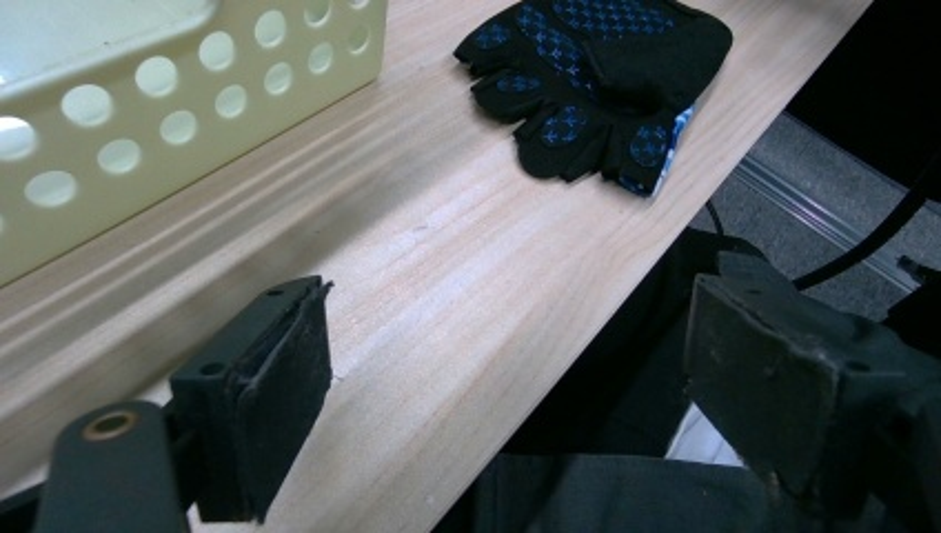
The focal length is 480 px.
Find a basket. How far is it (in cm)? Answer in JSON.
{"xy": [152, 85], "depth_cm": 10.6}
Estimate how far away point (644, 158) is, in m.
0.160
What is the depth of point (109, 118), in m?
0.103
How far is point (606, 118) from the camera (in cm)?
16.7
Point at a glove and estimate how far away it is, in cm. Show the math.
Position in the image: (593, 67)
Edge pixels: (464, 63), (691, 104)
Apparent size = √((691 − 464)² + (104 − 63)²) = 231 px
True size ≈ 8.5 cm
Depth = focal length × true size / apparent size = 480 × 8.5 / 231 = 17.7 cm
